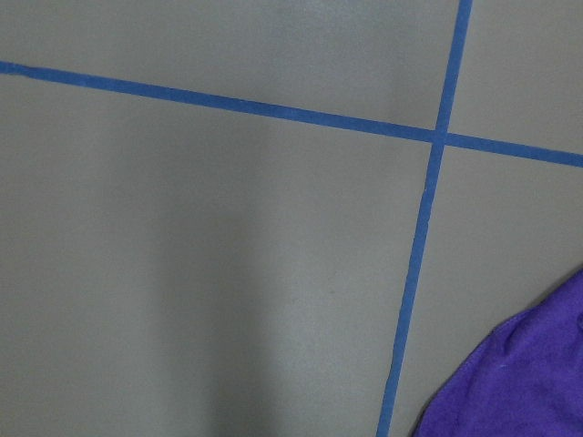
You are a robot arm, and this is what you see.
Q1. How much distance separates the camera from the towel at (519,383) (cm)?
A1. 35.1 cm from the camera.

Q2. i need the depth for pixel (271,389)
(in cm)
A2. It's about 35.6 cm away.

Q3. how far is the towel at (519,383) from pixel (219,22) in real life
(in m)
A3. I'd say 0.384 m.

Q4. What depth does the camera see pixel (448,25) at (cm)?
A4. I'd say 32.9 cm.

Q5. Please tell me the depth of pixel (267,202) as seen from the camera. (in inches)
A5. Maybe 13.5 in.

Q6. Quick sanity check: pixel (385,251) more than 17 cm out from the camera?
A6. yes

